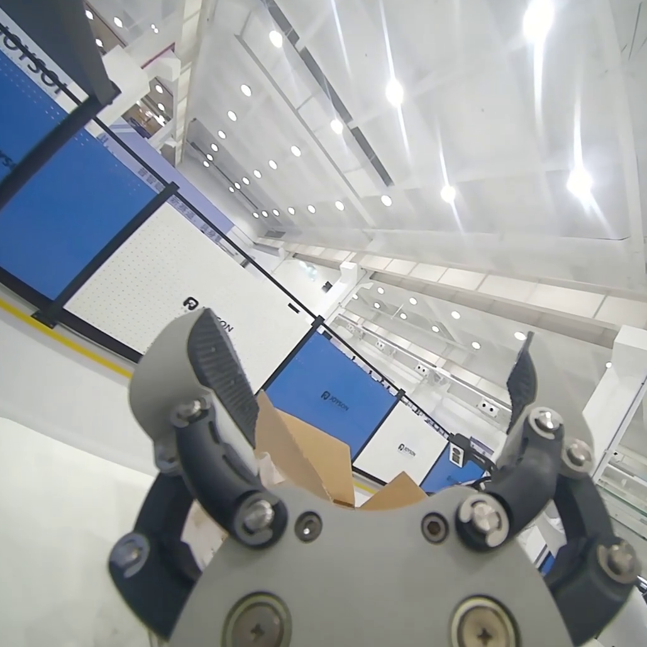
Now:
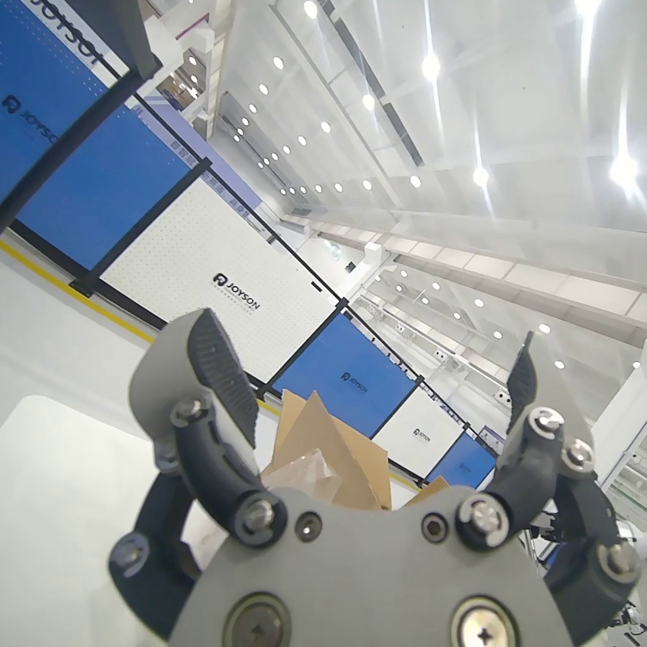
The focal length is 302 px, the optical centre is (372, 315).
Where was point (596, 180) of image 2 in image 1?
[555, 192]
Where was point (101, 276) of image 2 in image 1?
[65, 306]
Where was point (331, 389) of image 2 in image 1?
[311, 408]
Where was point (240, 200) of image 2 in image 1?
[211, 225]
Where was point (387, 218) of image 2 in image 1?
[360, 237]
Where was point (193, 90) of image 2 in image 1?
[160, 118]
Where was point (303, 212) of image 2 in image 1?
[277, 235]
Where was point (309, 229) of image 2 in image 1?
[283, 251]
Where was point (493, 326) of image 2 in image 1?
[471, 337]
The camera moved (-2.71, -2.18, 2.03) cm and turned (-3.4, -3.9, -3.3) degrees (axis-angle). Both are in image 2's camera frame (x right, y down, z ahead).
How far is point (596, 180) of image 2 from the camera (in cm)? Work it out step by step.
Same point in image 1: (555, 192)
Lens distortion: too large to triangulate
Depth by eye ≈ 663.7 cm
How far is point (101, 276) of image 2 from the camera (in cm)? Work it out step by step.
Same point in image 1: (65, 306)
Lens distortion: too large to triangulate
Depth by eye ≈ 190.0 cm
